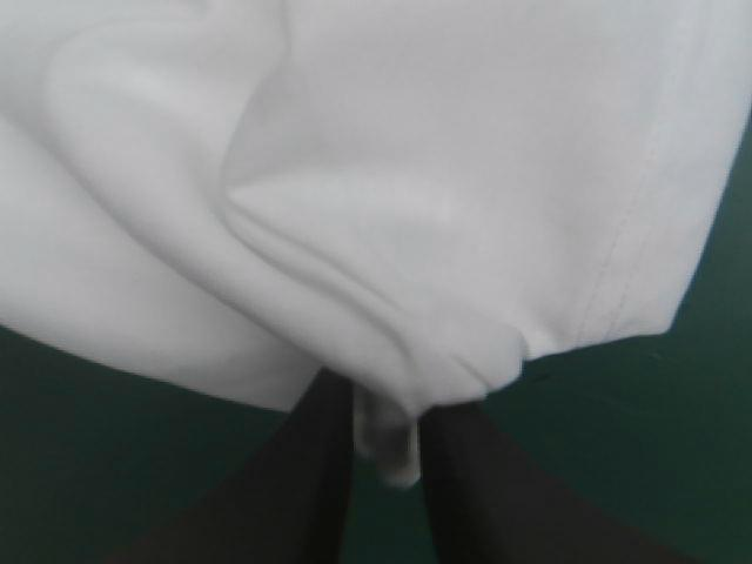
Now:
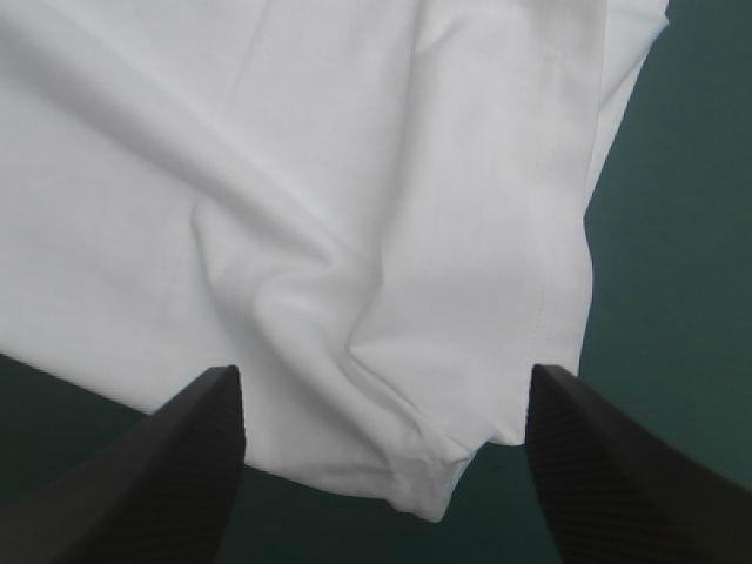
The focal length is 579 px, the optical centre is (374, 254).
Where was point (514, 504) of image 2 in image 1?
[560, 429]
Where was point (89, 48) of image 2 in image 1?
out of view
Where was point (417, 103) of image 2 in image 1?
out of view
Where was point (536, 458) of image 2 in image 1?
on the gripper
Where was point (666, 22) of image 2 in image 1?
out of view
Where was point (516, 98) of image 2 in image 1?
out of view
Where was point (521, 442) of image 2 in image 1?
[579, 341]
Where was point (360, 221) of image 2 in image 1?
out of view
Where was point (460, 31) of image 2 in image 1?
out of view
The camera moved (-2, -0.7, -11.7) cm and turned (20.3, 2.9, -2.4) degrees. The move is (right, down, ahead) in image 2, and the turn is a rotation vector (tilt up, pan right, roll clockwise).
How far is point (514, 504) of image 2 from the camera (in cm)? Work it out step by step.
In image 1: (560, 429)
Lens distortion: small
Corrected for the turn = (560, 429) rotated by (-20.3, -2.9, 2.4) degrees = (548, 696)
Disparity in y = 696 - 504 = 192 px
Pixels from centre = 696 - 254 = 442 px
Depth = (focal length × move down - pixels from centre × move ahead) / disparity = (579 × (-0.7) - 442 × (-11.7)) / 192 = (-405.3 - (-5171.4)) / 192 = 4766.1 / 192 = 24.8 cm
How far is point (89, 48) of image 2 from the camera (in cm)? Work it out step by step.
In image 1: out of view, so can't triangulate
Depth by eye ≈ 26.1 cm
